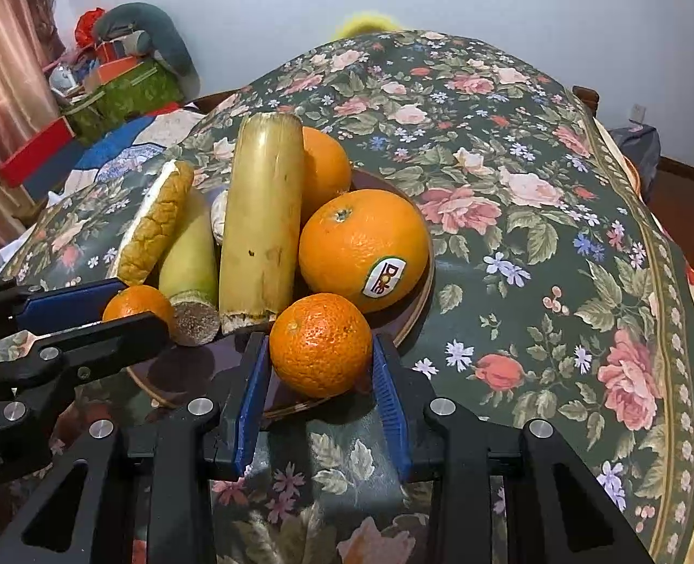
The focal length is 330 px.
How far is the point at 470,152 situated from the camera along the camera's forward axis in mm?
261

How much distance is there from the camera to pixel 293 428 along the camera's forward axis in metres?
0.132

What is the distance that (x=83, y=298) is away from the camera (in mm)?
113

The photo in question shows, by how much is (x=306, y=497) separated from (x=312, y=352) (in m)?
0.063

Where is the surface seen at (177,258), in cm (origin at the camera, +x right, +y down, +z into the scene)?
(-9.2, -1.2, 16.5)

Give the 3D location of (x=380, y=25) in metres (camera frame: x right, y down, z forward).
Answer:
(0.156, -0.996, 1.031)

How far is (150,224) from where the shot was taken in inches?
6.15

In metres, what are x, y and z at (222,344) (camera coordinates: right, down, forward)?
(-0.065, 0.034, 0.167)

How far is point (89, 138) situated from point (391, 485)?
5.989ft

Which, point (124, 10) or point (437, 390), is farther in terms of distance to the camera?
point (124, 10)

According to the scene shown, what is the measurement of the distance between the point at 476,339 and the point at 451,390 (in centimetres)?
2.9

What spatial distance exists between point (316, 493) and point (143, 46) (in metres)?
1.731

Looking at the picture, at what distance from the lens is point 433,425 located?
0.248ft

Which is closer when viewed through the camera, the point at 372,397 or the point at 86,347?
the point at 86,347

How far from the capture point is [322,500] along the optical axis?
4.39 inches

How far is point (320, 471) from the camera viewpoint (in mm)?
119

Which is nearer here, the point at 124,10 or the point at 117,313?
the point at 117,313

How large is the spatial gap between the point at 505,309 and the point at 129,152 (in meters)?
0.983

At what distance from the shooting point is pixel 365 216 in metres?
0.140

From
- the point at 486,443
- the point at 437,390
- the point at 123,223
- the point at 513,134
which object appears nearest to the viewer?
the point at 486,443

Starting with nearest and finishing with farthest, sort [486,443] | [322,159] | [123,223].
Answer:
1. [486,443]
2. [322,159]
3. [123,223]

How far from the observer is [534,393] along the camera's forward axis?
0.133 m

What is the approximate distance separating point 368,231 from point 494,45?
1.362 metres
